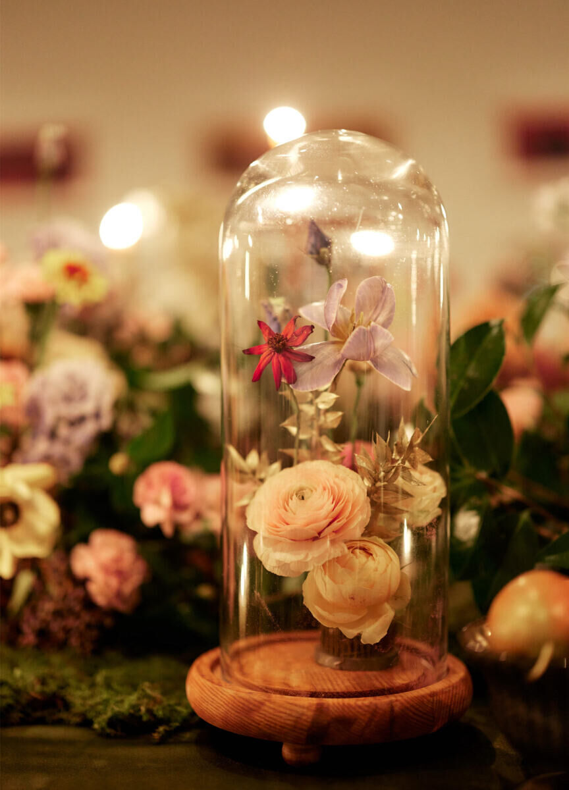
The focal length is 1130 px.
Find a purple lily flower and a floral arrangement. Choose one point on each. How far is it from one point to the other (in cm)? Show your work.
Purple lily flower: pixel (355, 336), depth: about 54.7 cm
Floral arrangement: pixel (328, 473), depth: about 55.2 cm
Offset across the image: about 6.8 cm
Depth offset = 55.2 - 54.7 = 0.5 cm
Total distance = sqrt(offset across the image^2 + depth offset^2) = sqrt(6.8^2 + 0.5^2) = 6.8 cm
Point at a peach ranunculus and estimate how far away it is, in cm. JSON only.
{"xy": [307, 516], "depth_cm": 53.8}
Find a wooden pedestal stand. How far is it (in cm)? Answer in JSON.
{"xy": [321, 698], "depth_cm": 53.7}
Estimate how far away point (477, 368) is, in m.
0.618
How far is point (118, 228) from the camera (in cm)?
89.5
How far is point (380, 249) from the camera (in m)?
0.590
